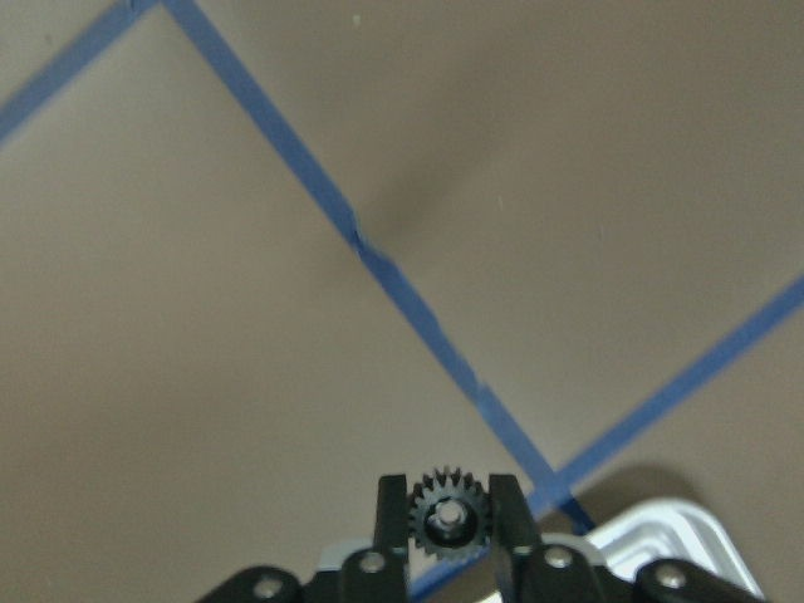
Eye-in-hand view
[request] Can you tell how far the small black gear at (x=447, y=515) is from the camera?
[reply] From the lens, the small black gear at (x=447, y=515) is about 0.140 metres away.
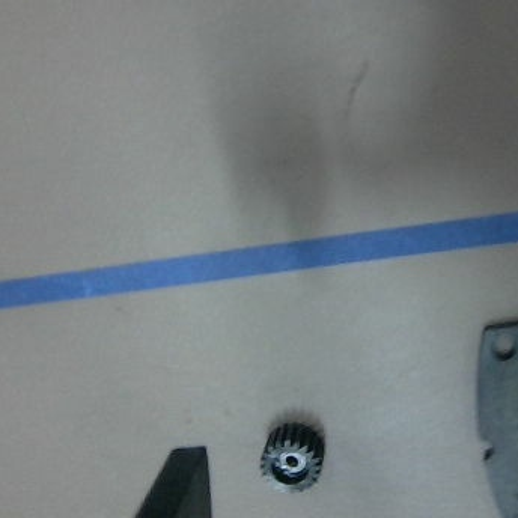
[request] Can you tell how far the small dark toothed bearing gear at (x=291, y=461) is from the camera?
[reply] From the lens, the small dark toothed bearing gear at (x=291, y=461) is about 0.243 metres away.
